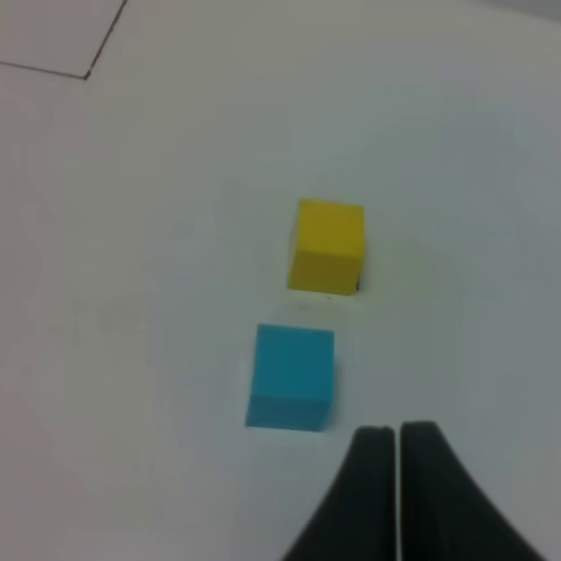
What is the separation between the fingertips and the blue cube at (292, 368)? A rough figure will do. Don't use digits. -> Twenty-four centimetres.
What is the separation between the fingertips and the yellow cube at (330, 228)? A rough figure will do. Don't use digits. -> Thirty centimetres.
